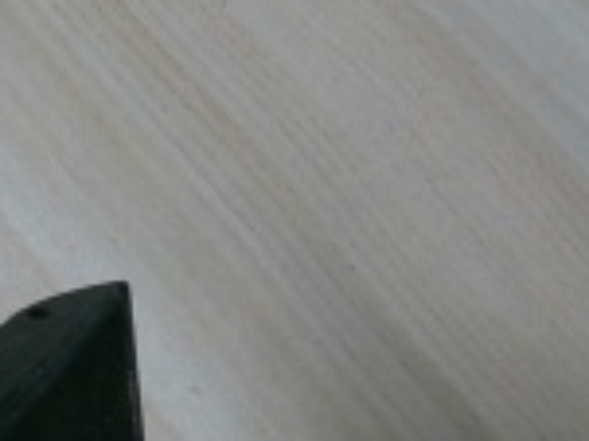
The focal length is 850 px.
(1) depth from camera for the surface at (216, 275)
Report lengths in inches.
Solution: 5.9 in
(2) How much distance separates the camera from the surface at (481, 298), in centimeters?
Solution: 14.0 cm
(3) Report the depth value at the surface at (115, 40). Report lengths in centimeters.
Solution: 16.2 cm
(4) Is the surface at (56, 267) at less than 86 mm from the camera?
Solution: No
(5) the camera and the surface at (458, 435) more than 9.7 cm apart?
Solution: Yes
